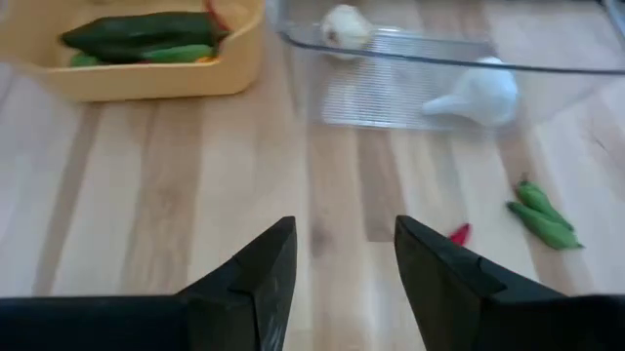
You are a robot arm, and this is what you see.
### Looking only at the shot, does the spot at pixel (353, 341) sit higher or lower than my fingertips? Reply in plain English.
In the shot, the spot at pixel (353, 341) appears lower than the fingertips.

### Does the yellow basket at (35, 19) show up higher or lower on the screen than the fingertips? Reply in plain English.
The yellow basket at (35, 19) is higher in the photo.

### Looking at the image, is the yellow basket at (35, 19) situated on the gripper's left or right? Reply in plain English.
Hmm, left.

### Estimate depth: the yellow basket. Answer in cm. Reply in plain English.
Looks like 26.8 cm.

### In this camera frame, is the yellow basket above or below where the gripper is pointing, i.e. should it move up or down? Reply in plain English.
Move up in the image.

